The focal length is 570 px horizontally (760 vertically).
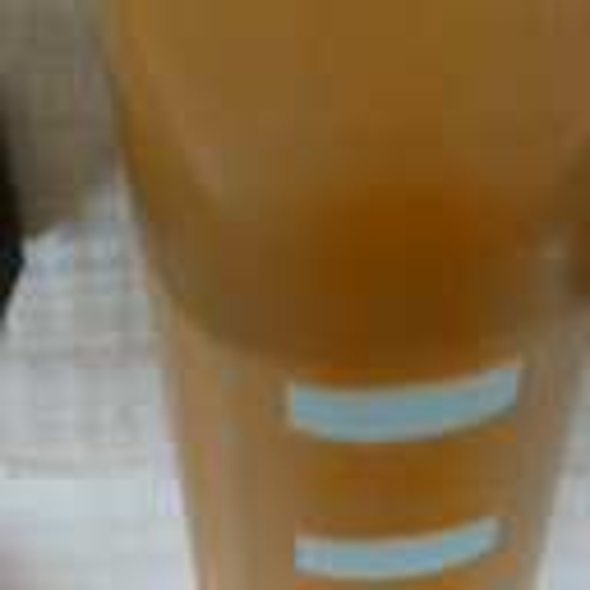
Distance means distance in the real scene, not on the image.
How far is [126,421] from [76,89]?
0.125ft

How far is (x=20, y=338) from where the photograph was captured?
7.9 centimetres

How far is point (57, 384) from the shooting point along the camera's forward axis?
83 millimetres

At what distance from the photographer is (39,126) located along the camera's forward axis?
0.218 feet

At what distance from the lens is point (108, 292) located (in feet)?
0.251

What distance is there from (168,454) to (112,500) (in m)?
0.012

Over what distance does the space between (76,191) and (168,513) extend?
0.146 feet

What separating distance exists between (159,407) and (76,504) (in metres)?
0.022

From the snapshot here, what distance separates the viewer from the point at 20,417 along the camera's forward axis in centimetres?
8.6

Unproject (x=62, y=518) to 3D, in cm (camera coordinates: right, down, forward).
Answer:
(-3.9, 2.8, 9.5)

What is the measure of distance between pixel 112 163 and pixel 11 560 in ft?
0.199

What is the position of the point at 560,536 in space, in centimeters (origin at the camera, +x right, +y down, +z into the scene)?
(4.6, 3.2, 10.0)

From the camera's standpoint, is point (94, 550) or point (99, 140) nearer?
point (99, 140)

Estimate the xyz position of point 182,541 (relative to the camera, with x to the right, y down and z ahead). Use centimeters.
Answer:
(-1.9, 3.2, 9.7)

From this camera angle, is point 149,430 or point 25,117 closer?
point 25,117

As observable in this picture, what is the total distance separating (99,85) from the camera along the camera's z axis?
6.6 centimetres

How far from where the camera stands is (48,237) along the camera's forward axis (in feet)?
0.238

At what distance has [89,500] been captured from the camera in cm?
9.3

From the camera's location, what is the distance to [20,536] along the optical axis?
0.096 meters

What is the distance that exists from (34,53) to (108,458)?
0.155ft

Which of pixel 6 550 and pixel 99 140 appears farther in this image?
pixel 6 550
